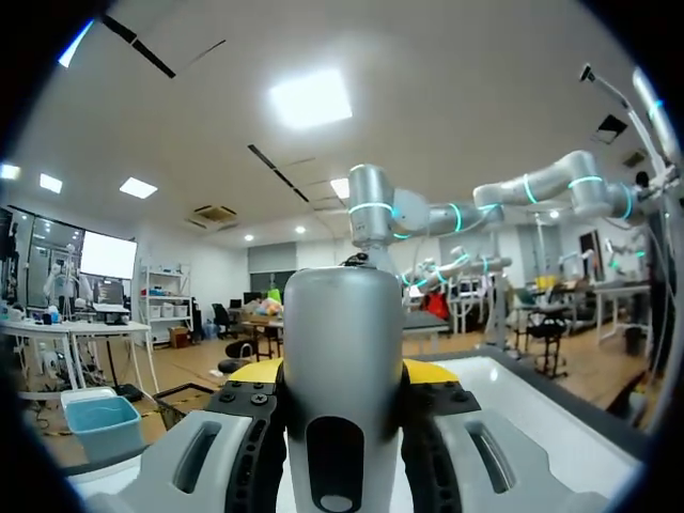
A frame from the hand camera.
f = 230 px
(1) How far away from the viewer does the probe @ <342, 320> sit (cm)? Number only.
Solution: 7.5
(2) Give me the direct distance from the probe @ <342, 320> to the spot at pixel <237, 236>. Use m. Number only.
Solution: 5.578
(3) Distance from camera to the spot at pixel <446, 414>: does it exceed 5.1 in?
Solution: no
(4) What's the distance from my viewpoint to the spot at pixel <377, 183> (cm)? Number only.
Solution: 48.1
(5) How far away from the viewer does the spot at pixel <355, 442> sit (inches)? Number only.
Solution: 2.5
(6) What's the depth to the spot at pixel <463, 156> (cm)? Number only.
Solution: 245.8
